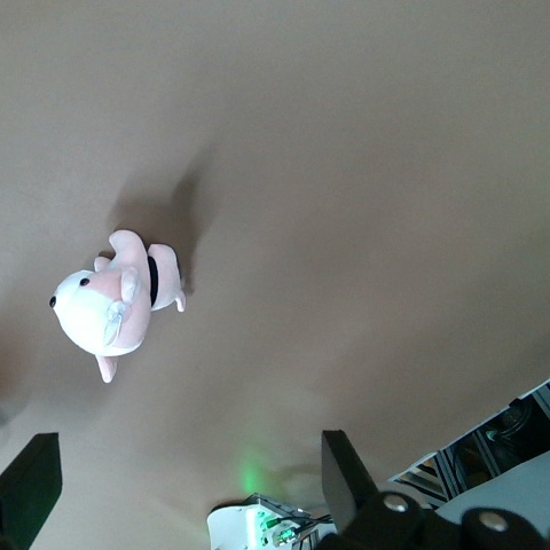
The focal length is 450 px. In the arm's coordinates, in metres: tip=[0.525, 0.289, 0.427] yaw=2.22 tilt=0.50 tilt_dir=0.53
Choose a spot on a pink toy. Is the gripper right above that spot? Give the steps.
Pink toy: pixel (104, 306)
Going straight down, the gripper lands at: (229, 114)
Offset right in the image ≈ -0.131 m
Offset up in the image ≈ -0.164 m
Image right, in the arm's axes = (cos(yaw), sin(yaw)) = (cos(2.22), sin(2.22)) = (-0.605, 0.797)
Image up, in the arm's axes = (-sin(yaw), cos(yaw)) = (-0.797, -0.605)
Move = offset right * image right + offset up * image up = -0.131 * (-0.605, 0.797) + (-0.164) * (-0.797, -0.605) = (0.210, -0.005) m
Target = tip + move = (0.525, 0.289) + (0.210, -0.005) = (0.735, 0.284) m
Length of the move = sqrt(0.210^2 + (-0.005)^2) = 0.210 m
Lined up (within 0.02 m)? 0.210 >= 0.02, so no
